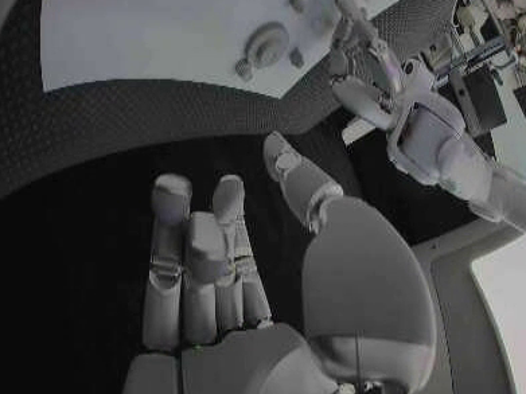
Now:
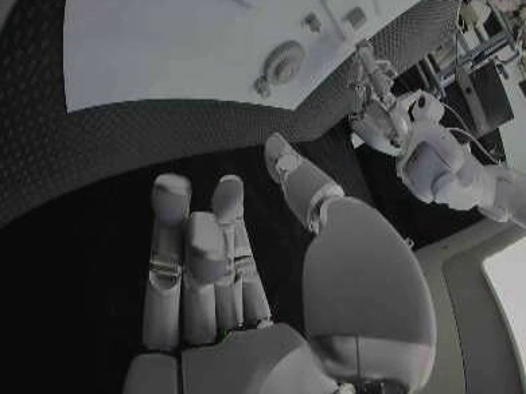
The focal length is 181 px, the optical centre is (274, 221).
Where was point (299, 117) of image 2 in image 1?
[287, 106]
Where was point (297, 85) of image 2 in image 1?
[283, 71]
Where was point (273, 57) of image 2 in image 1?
[254, 38]
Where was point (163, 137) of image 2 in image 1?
[143, 120]
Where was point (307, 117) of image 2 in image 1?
[295, 107]
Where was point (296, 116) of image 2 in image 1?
[284, 105]
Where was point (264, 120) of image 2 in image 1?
[250, 107]
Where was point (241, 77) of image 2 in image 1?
[222, 59]
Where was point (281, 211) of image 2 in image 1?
[269, 204]
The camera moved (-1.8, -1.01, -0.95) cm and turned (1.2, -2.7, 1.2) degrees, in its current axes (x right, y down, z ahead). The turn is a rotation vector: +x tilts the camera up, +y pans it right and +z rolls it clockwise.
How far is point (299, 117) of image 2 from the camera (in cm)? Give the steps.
In image 1: (287, 106)
Lens distortion: too large to triangulate
Depth ≈ 44.5 cm
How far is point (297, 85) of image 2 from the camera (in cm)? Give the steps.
In image 1: (283, 71)
Lens distortion: too large to triangulate
Depth ≈ 29.5 cm
